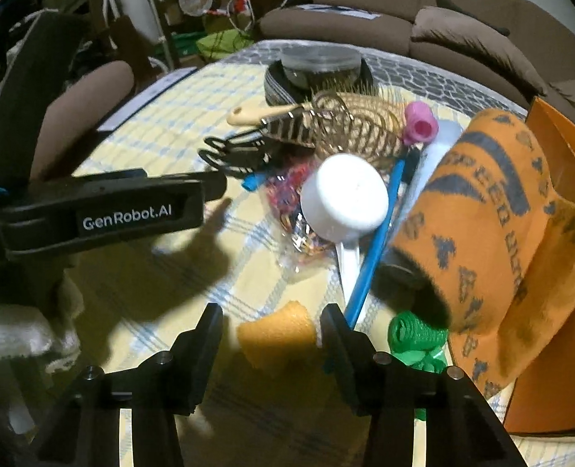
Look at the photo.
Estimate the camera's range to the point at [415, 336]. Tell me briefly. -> About 10.6 cm.
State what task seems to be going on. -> The gripper seems to be picking up a small orange piece near a pile of mixed items.
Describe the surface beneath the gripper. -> a table with a patterned cloth
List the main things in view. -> small orange piece, white round-headed item, blue stick, green item, pink item, spotted orange fabric, orange box, couch
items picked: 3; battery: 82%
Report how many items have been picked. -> 3 items
